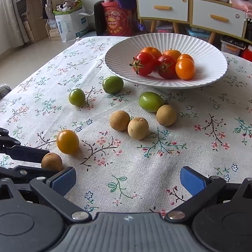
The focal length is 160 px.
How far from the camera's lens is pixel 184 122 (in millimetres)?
200

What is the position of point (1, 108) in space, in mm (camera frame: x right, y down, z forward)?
(-283, -43, 289)

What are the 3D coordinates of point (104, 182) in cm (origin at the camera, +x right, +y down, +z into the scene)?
(-2.3, 5.9, 16.5)

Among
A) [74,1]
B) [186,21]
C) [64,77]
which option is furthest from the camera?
[74,1]

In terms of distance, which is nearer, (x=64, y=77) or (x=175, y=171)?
(x=175, y=171)

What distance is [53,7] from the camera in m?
1.191

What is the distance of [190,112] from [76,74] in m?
0.235

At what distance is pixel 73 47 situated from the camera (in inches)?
16.74

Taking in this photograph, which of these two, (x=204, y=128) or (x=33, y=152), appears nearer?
(x=33, y=152)

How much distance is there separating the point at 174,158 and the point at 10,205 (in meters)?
0.160

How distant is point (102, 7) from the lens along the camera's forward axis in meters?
1.096

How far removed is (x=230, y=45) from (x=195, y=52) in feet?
3.070

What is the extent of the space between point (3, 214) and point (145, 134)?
16.0 cm

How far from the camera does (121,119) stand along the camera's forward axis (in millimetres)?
194

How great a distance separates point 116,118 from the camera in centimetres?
19.5

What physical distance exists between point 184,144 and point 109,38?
1.269ft

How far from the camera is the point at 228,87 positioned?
0.241m

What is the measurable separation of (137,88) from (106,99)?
5.1 cm

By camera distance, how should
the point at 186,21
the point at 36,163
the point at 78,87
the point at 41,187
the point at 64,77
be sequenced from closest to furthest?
the point at 41,187, the point at 36,163, the point at 78,87, the point at 64,77, the point at 186,21

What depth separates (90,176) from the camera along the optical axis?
0.171m

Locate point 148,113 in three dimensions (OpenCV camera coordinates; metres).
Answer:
(0.030, -0.016, 0.220)

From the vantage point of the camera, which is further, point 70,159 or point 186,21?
point 186,21

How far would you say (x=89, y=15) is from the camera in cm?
122.0
